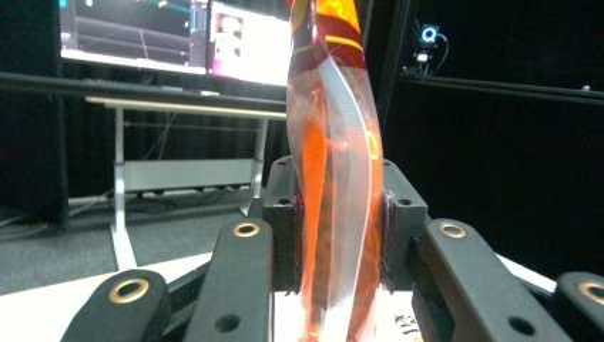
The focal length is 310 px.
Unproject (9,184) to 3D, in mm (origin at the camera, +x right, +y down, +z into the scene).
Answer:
(-1327, 58, 1392)

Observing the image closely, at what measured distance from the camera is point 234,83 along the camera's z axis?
166.2 centimetres

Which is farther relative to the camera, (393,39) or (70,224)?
(70,224)

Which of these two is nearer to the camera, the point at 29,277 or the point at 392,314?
the point at 392,314

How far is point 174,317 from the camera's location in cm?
6.2

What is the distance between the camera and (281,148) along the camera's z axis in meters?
2.517

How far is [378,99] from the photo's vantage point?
5.013 feet

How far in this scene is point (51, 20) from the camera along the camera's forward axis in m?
1.117

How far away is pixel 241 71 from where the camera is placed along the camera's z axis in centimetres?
163.5

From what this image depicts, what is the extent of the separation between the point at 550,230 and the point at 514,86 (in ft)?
1.664

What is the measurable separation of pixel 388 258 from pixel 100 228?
1.865 meters

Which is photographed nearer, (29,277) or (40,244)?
(29,277)

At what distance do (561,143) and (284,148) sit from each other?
6.018 ft

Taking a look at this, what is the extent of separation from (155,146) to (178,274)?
150.7 centimetres

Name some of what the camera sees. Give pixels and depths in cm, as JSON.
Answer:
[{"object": "bag", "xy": [335, 143], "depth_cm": 7.5}]

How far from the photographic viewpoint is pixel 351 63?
7.6 cm

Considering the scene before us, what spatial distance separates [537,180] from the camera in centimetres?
104.5

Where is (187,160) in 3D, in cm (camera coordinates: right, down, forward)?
(-63.4, -6.3, 170.5)
